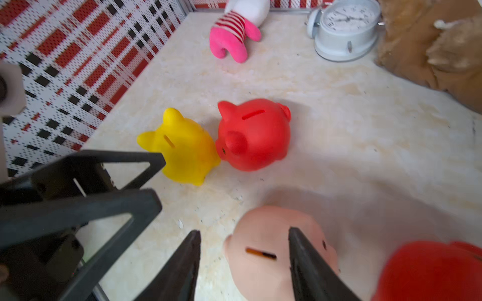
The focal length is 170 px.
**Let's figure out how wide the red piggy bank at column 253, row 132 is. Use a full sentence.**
The red piggy bank at column 253, row 132 has a width of 10.8 cm.

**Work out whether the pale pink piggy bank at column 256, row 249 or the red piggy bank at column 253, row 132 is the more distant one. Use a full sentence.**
Of the pale pink piggy bank at column 256, row 249 and the red piggy bank at column 253, row 132, the more distant from the viewpoint is the red piggy bank.

